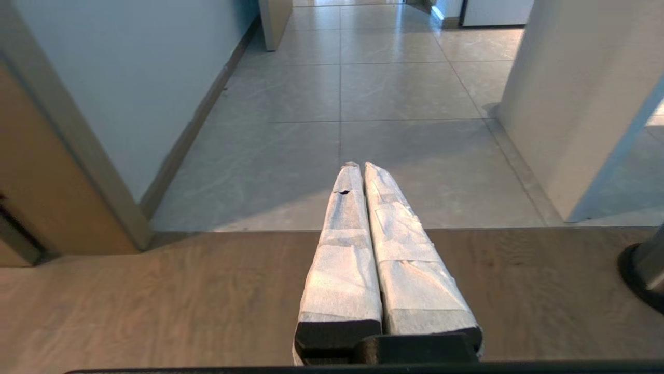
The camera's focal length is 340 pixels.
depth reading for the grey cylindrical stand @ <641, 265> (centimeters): 81
